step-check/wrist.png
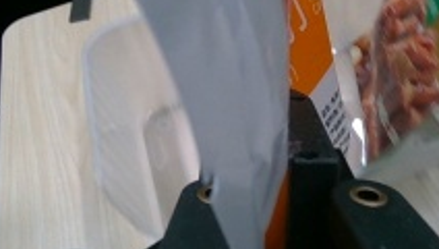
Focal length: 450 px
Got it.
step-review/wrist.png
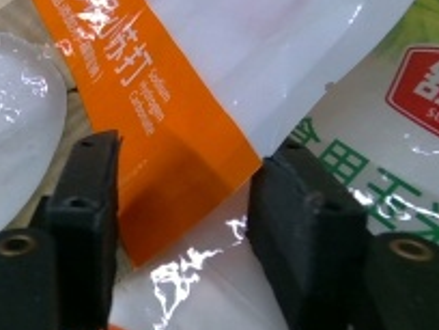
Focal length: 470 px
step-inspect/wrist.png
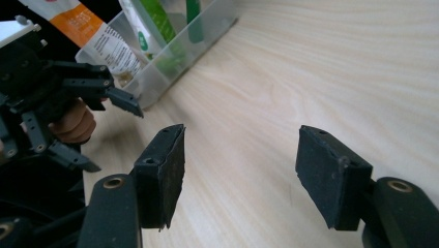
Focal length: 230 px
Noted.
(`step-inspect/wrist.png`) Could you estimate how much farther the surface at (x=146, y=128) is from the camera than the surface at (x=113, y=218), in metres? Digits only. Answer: 0.25
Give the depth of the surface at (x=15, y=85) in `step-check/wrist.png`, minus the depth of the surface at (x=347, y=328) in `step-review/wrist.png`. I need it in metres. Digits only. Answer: 0.34
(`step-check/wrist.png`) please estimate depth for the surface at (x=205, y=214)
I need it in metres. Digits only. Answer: 0.07
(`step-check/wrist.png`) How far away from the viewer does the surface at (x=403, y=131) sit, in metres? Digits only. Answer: 0.26
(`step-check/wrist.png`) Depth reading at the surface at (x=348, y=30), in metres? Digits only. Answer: 0.37
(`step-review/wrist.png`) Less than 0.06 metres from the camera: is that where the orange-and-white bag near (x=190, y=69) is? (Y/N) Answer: N
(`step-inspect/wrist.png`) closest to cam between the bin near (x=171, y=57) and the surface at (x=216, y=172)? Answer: surface at (x=216, y=172)
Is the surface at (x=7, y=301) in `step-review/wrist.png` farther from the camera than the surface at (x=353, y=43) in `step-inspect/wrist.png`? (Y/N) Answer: N
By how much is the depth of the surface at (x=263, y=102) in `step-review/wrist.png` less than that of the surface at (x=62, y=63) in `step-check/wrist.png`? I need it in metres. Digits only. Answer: 0.32
